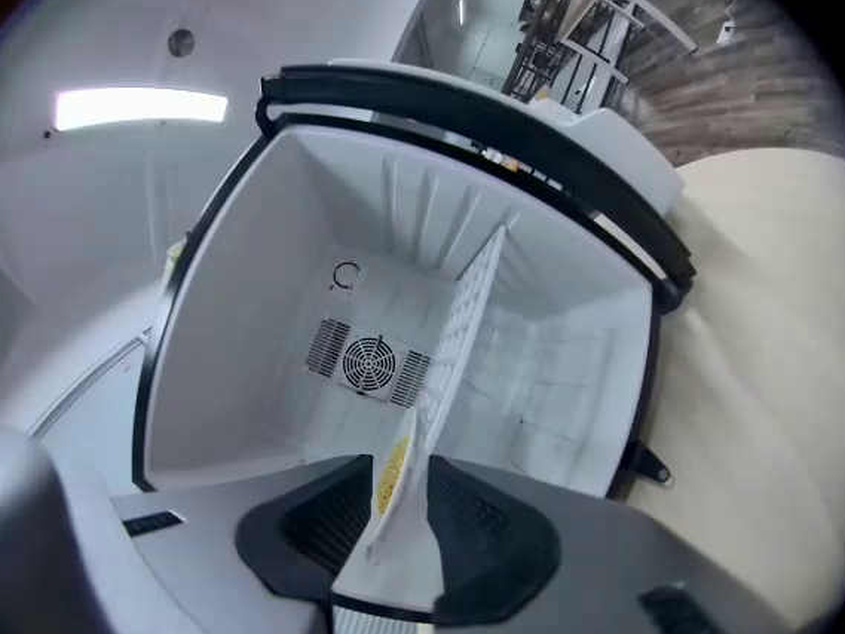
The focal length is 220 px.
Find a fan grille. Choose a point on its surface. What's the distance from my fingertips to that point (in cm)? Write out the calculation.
Where the fingertips would meet: at (389, 456), depth ~ 10.7 cm
Fan grille: at (369, 364), depth ~ 34.5 cm
Forward = object depth - fingertip depth = 34.5 - 10.7 = 23.8 cm
Right of the fingertips ~ -4.6 cm
Down from the fingertips ~ -3.2 cm
Straight-line distance = sqrt(forward**2 + right**2 + down**2) = sqrt(23.8**2 + (-4.6)**2 + (-3.2)**2) = 24.5 cm
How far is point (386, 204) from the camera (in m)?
0.23
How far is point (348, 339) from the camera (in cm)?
35.2
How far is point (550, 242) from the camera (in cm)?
18.8
